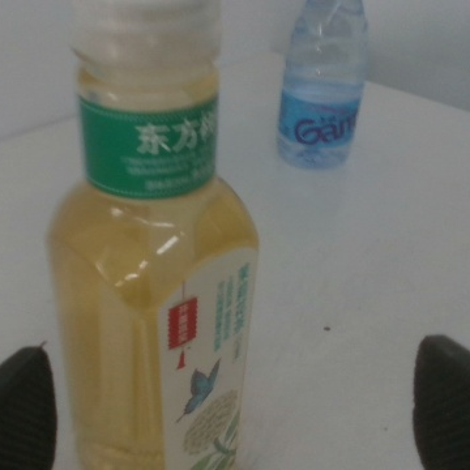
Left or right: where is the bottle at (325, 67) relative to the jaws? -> right
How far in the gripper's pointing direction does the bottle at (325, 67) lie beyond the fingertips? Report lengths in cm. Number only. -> 34.6
